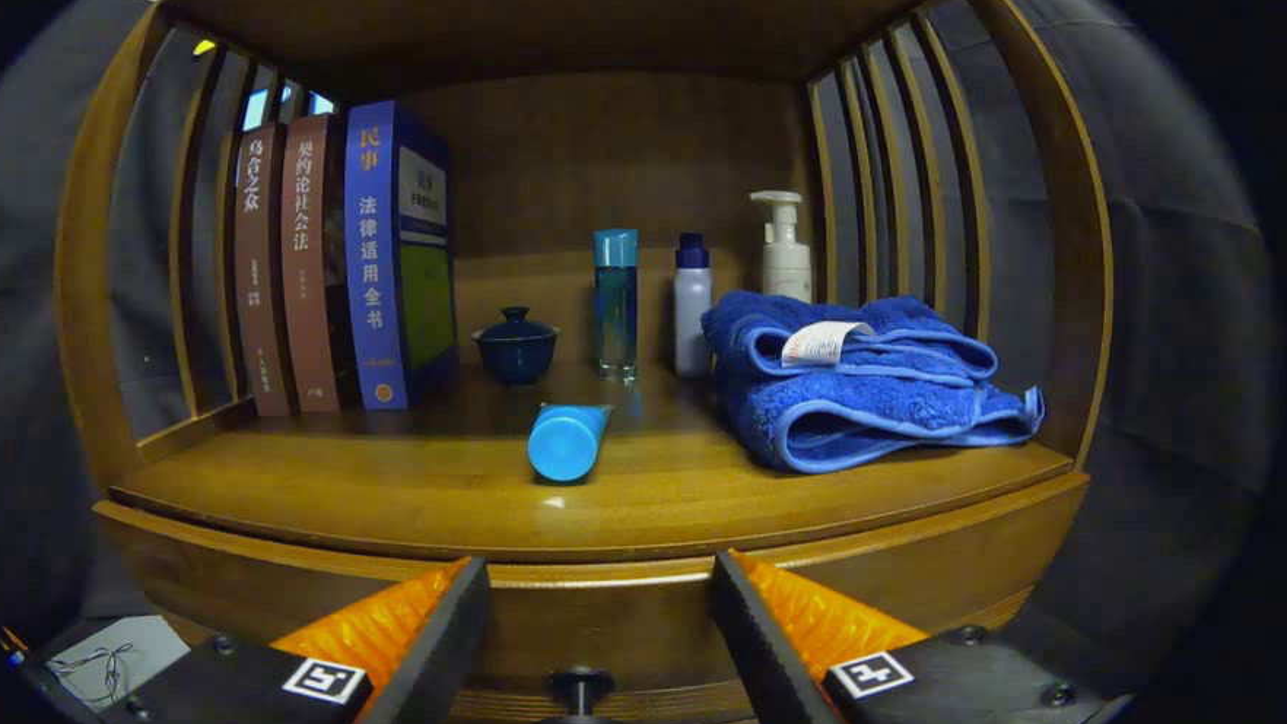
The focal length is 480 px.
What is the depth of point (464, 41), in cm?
32.6
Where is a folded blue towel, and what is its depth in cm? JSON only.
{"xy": [873, 390], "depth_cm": 20.0}
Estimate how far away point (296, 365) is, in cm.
32.2
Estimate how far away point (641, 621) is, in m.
0.138
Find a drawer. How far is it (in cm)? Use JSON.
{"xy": [588, 626], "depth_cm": 13.9}
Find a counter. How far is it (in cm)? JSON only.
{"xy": [355, 488], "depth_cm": 20.2}
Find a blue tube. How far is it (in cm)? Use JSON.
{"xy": [569, 441], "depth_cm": 20.6}
